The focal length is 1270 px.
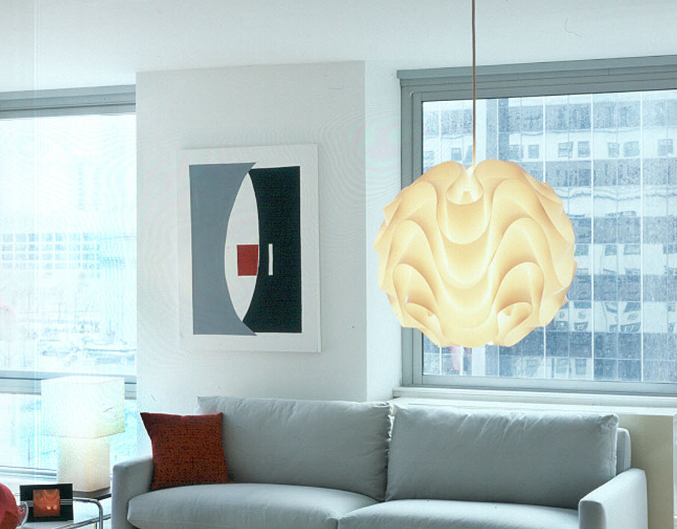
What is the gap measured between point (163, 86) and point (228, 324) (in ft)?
3.80

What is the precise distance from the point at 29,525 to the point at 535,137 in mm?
2870

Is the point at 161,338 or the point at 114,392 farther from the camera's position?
the point at 161,338

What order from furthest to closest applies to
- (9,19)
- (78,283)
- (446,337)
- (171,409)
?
(171,409) > (446,337) > (78,283) > (9,19)

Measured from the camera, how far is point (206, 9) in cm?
453

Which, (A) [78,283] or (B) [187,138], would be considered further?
(B) [187,138]

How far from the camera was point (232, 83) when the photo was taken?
231 inches

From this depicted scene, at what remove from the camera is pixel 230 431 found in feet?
17.8

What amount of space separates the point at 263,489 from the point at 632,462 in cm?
149

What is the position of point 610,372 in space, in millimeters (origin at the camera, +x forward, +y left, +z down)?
(5773, -1199, 484)

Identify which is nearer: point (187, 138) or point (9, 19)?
point (9, 19)

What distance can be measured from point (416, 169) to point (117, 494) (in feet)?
6.83

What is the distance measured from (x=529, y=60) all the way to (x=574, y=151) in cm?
45

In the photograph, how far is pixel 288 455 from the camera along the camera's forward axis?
532cm

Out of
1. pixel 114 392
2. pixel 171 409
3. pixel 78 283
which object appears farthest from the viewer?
pixel 171 409

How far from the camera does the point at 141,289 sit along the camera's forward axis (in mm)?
6084

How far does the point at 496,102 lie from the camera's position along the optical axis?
5.95 meters

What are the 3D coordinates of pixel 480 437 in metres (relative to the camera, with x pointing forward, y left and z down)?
(5.08, -0.56, 0.69)

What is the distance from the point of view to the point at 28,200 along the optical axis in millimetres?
1145

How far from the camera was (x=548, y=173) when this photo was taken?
587cm

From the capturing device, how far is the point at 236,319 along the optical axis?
19.3ft

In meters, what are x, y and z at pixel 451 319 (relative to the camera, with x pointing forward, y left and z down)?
(2.77, -0.24, 0.12)

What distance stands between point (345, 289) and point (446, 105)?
1.00m
